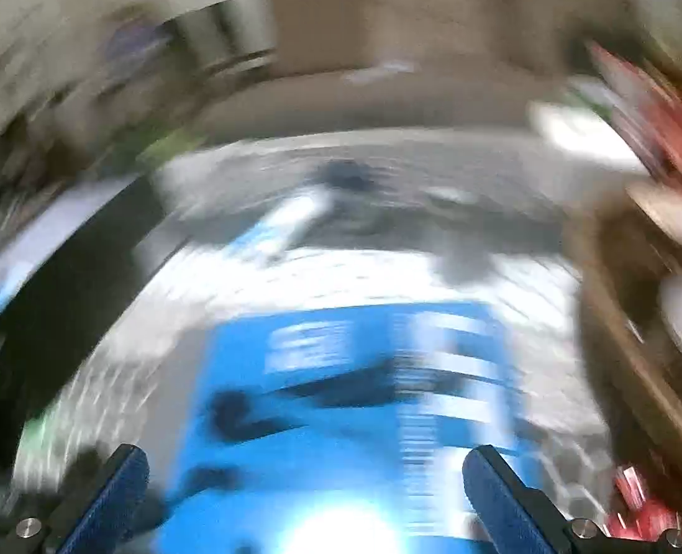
[INFO] the surface at 270,167 z-depth: 67.1 cm.
[INFO] distance from camera to the surface at 336,102: 115.5 cm.
[INFO] estimated depth of the surface at 432,384: 24.0 cm.
